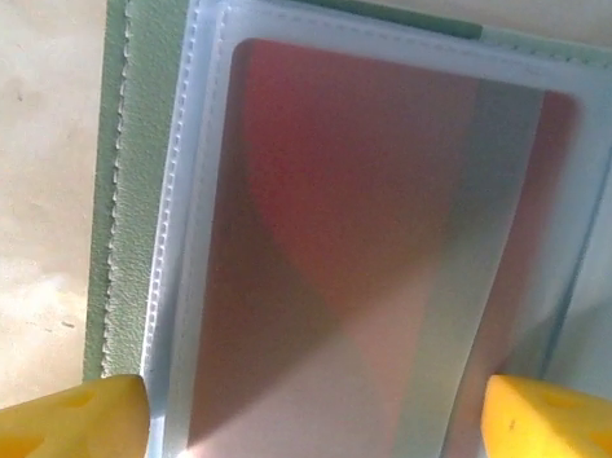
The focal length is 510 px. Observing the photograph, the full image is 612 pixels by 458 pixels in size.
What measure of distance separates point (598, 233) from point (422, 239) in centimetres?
3.1

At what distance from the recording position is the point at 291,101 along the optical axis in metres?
0.081

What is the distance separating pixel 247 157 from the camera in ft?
0.277

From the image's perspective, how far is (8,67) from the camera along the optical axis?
8.9 centimetres

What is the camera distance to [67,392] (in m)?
0.084

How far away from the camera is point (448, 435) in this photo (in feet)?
0.325

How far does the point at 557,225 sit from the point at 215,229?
5.9cm

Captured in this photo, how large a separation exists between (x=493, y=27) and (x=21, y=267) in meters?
0.097

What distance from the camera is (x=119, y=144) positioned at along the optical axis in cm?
9.0

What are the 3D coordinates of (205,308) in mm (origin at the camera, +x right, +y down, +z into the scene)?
(-18, 14, 93)

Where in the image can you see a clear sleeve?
[203, 152]

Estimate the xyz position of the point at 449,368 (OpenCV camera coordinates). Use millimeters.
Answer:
(27, 26, 95)

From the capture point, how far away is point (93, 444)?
74 mm

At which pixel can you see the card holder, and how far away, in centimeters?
[133,216], 9.3 centimeters

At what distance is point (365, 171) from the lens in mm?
84

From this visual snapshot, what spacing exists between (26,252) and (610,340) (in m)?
0.111
